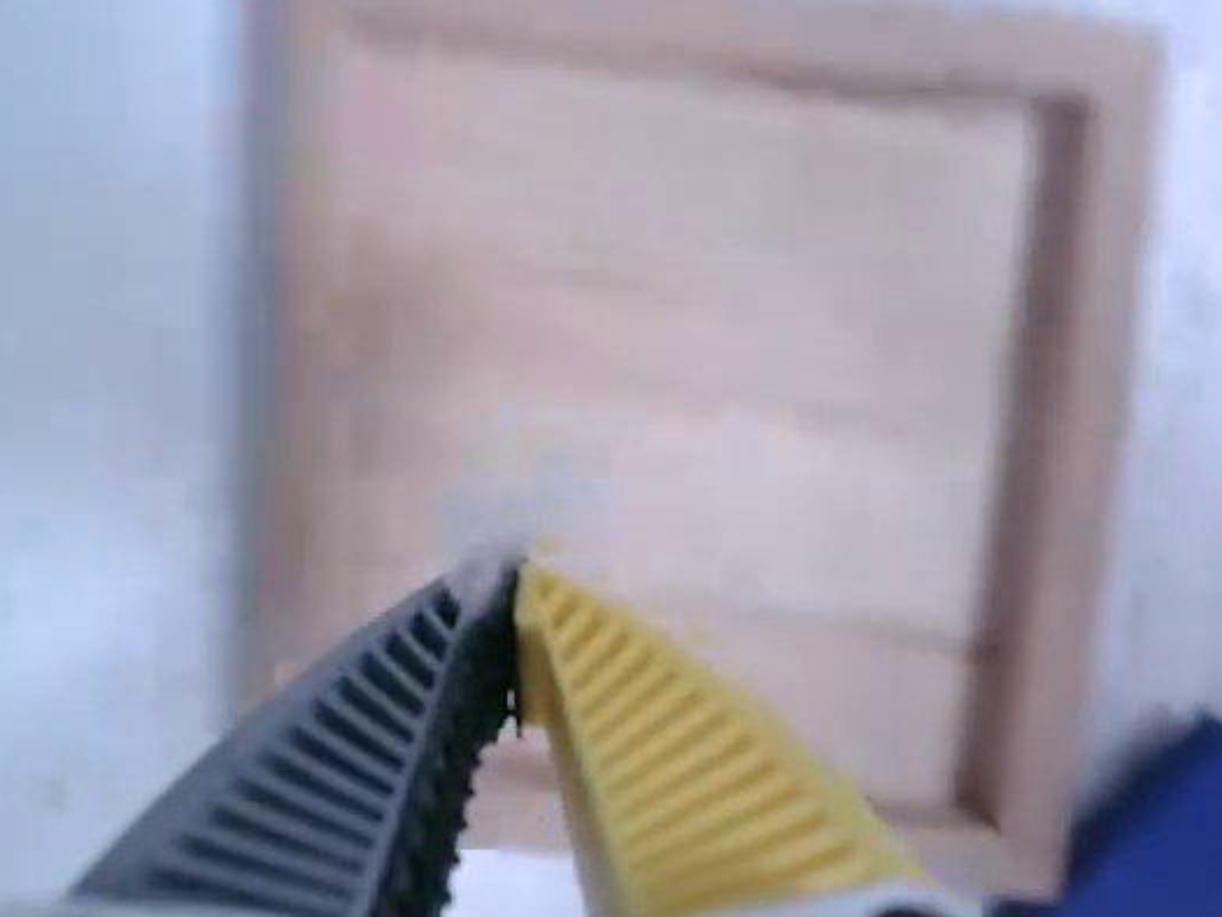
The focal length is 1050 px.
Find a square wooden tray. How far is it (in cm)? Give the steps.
Location: (1095, 403)
Edges: (250, 365), (1118, 461)
Apparent span = √((1118 - 250)² + (461 - 365)²) = 873 px
Physical span ≈ 12.8 cm
Depth = focal length · physical span / apparent span = 1050 · 12.8 / 873 = 15.4 cm
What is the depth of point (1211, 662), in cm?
16.2
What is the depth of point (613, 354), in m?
0.154
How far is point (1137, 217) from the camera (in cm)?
15.4
